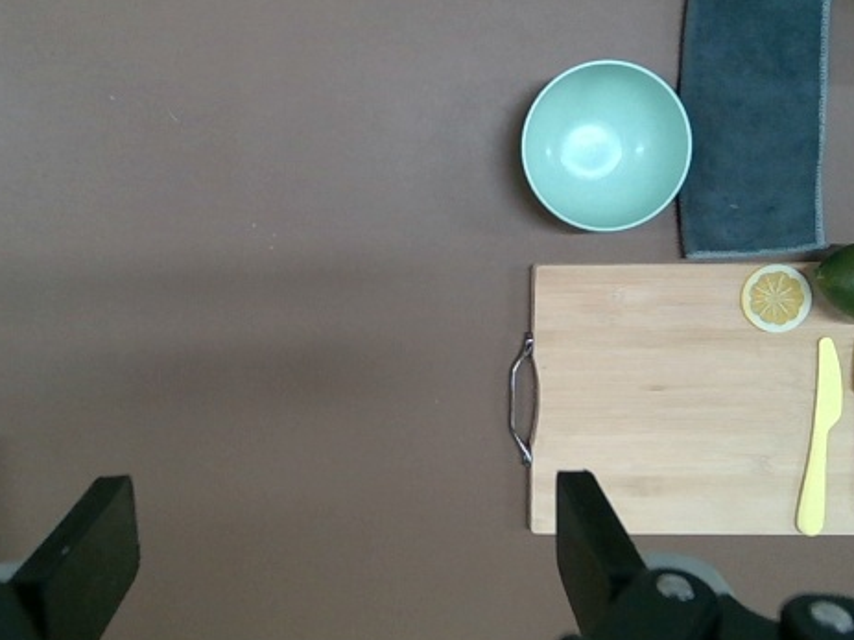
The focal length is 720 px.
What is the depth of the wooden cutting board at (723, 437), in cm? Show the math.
True span ≈ 23.5 cm
Edges: (723, 264), (723, 533)
Span in pixels = 533 - 264 = 269 px
Distance from the camera = focal length × true span / span in pixels = 720 × 23.5 / 269 = 62.9 cm
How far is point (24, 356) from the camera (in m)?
0.627
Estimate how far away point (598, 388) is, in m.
0.610
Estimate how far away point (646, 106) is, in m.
0.576
